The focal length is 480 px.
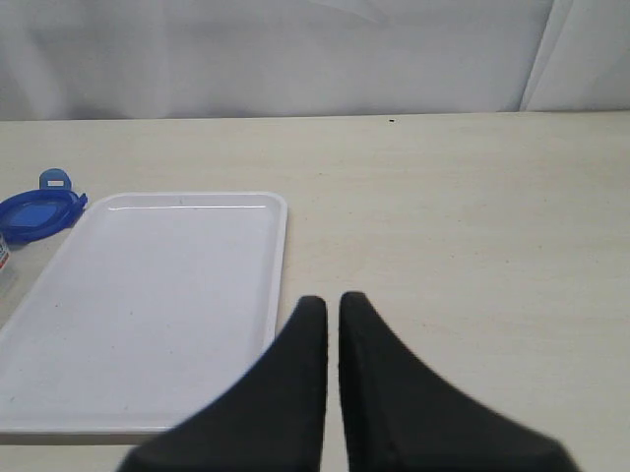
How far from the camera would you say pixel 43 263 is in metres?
0.43

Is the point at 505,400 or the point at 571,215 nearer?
the point at 505,400

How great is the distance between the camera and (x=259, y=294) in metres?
0.40

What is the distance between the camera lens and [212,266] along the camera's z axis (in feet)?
1.40

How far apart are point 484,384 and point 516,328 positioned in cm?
6.1

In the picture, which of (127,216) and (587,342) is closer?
(587,342)

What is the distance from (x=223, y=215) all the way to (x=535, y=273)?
29.4 cm

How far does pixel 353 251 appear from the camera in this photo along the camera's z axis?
0.44 m

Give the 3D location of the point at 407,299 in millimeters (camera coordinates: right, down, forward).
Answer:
(75, 67, 393)

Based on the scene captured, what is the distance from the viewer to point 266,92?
68.4 cm

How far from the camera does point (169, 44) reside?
644 mm

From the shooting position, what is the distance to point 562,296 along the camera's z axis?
1.294 ft

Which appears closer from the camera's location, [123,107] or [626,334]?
[626,334]

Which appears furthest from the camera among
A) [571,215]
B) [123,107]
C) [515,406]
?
[123,107]

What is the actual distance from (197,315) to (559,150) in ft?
1.57

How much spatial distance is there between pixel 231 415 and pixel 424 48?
0.65m

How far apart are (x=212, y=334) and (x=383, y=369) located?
0.31 metres

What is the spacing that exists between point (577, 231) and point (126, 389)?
1.354 feet

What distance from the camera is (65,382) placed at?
13.07 inches

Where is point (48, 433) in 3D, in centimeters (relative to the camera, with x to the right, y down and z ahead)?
(-16.3, 13.3, 30.1)

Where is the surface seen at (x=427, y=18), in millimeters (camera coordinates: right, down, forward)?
(143, -250, 616)

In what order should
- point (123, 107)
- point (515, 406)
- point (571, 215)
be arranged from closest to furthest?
point (515, 406)
point (571, 215)
point (123, 107)

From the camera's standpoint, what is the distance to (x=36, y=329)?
1.214ft
